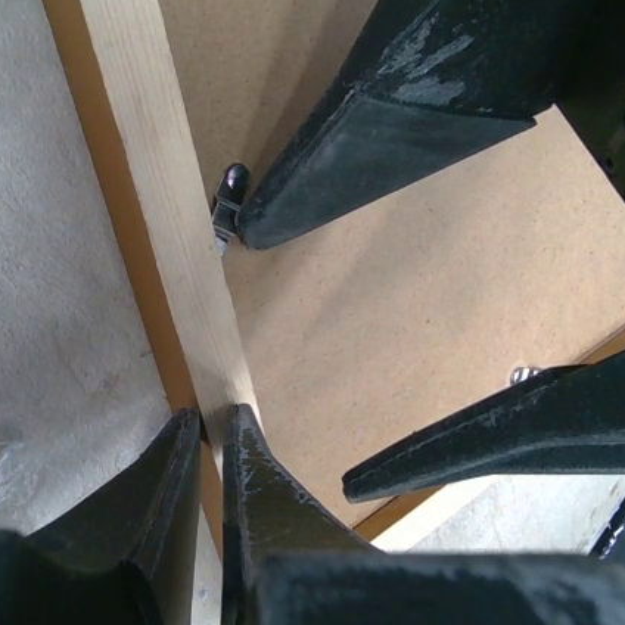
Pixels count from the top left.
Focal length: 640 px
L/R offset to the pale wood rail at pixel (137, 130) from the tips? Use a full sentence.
Compared with the fingertips, the pale wood rail at pixel (137, 130) sits off to the side by 0.013 metres to the left.
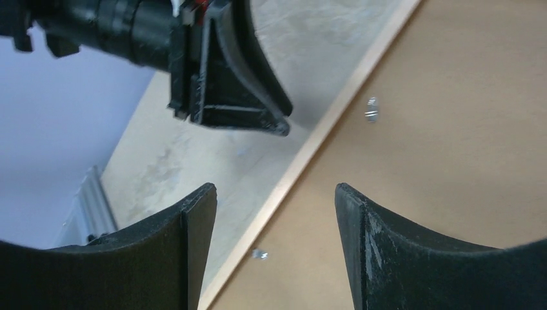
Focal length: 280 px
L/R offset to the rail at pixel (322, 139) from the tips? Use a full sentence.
Compared with the fingertips, the rail at pixel (322, 139) sits off to the side by 0.041 metres to the right.
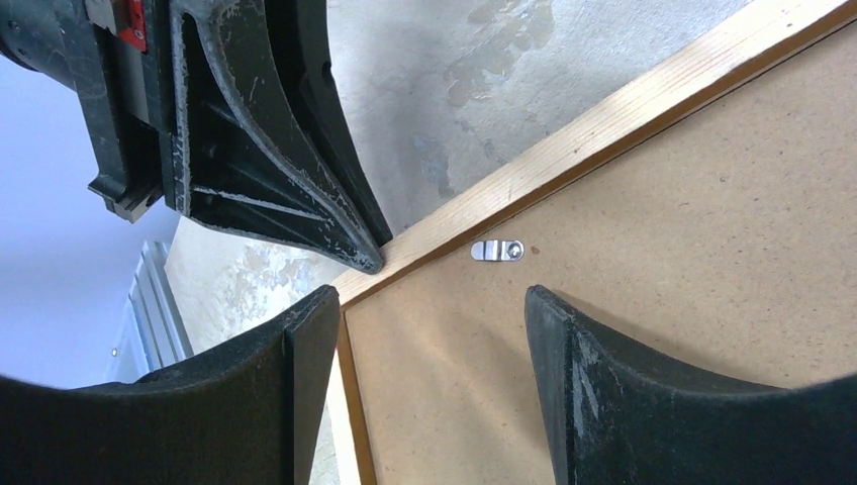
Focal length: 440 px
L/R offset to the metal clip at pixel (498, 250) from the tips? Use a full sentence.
Compared with the fingertips, the metal clip at pixel (498, 250) sits off to the side by 0.025 metres to the right.
